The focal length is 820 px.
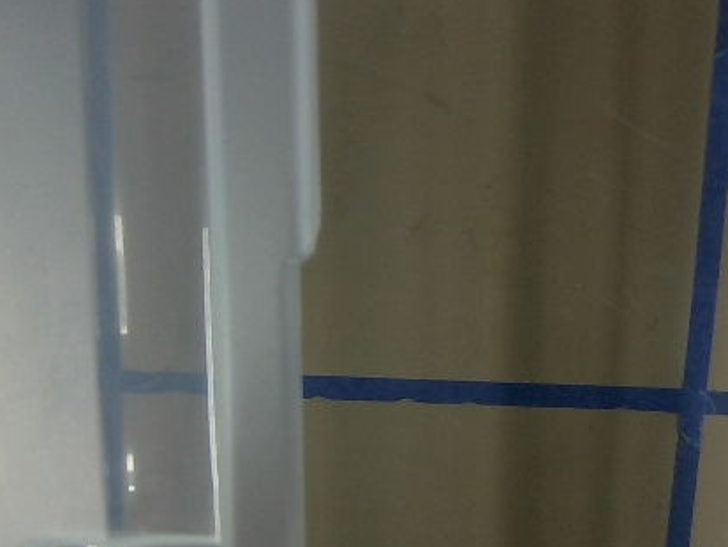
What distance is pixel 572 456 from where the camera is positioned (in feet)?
1.084

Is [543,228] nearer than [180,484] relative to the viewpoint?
Yes

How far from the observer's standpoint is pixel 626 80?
1.000 feet

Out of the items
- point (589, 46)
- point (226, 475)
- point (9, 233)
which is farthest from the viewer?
point (9, 233)

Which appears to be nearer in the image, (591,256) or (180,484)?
(591,256)

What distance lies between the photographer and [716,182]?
30.9 centimetres

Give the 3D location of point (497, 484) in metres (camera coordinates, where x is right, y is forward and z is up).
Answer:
(0.055, 0.334, -0.087)

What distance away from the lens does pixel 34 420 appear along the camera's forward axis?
0.335 meters

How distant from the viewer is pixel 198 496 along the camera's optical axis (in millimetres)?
342

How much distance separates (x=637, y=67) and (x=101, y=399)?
9.68 inches

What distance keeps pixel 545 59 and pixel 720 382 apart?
0.146m

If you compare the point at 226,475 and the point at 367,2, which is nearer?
the point at 226,475

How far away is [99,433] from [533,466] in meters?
0.177

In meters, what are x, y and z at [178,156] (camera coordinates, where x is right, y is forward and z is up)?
(-0.071, 0.320, 0.045)

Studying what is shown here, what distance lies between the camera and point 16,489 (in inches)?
13.33

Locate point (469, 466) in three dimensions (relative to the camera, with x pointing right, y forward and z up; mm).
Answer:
(43, 334, -79)

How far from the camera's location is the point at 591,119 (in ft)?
1.010

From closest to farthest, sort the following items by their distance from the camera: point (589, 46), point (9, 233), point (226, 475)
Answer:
point (226, 475) < point (589, 46) < point (9, 233)

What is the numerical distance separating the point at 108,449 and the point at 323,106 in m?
0.163

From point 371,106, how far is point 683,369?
6.35 inches

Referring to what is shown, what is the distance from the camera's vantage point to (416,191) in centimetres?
31.7

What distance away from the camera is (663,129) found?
1.006 feet

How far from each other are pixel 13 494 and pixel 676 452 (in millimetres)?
270
